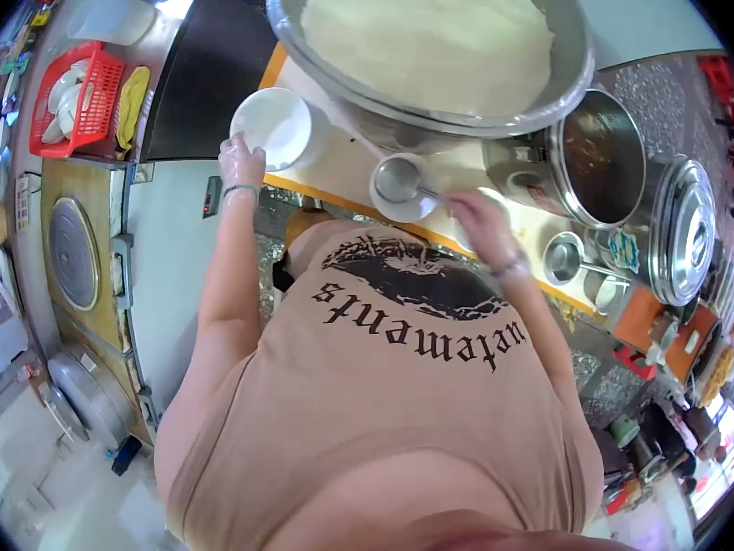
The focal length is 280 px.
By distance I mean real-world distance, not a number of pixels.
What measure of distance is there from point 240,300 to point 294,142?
33.0cm

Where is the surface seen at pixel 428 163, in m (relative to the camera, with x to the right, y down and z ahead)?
(0.155, -0.282, 0.660)

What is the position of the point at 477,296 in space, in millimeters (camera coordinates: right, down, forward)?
(105, 20, 255)

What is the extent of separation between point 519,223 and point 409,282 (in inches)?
26.18

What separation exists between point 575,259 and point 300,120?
90.1 centimetres

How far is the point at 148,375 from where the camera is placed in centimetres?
84.5

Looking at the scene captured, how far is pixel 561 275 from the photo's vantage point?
30.87 inches

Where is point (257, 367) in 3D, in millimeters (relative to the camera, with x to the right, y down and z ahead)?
(-76, 65, 180)

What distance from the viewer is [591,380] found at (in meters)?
1.651

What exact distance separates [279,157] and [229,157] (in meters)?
0.138

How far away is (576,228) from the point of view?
699 mm

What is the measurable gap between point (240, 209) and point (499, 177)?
0.637m

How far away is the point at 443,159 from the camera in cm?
65.8

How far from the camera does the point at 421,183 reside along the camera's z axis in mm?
679

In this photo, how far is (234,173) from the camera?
38.8 cm

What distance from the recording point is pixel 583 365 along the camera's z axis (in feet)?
5.495

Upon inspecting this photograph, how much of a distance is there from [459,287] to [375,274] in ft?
0.265

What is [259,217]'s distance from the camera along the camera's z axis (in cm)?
136.9
